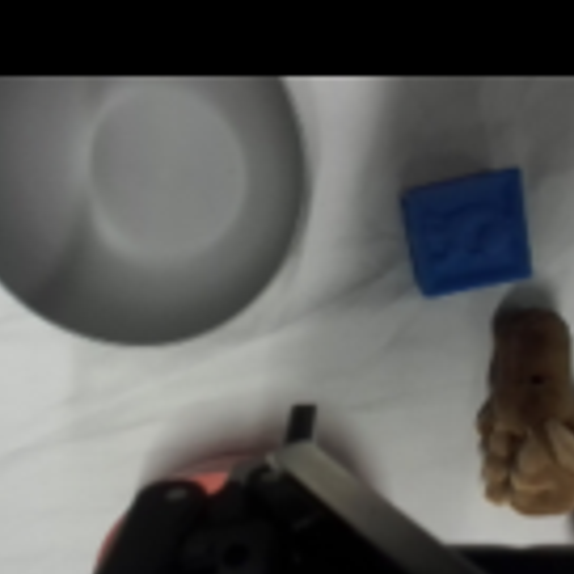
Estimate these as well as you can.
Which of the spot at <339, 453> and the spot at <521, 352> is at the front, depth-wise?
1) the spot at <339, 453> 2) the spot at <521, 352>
2) the spot at <521, 352>
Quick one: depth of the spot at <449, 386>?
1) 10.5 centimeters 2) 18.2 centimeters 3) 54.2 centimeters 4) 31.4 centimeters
4) 31.4 centimeters
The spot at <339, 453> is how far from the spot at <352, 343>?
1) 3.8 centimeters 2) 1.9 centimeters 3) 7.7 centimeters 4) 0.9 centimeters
3) 7.7 centimeters
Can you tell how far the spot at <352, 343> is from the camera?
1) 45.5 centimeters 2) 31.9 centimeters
2) 31.9 centimeters
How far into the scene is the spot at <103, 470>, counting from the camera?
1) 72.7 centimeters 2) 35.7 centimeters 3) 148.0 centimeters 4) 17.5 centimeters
2) 35.7 centimeters
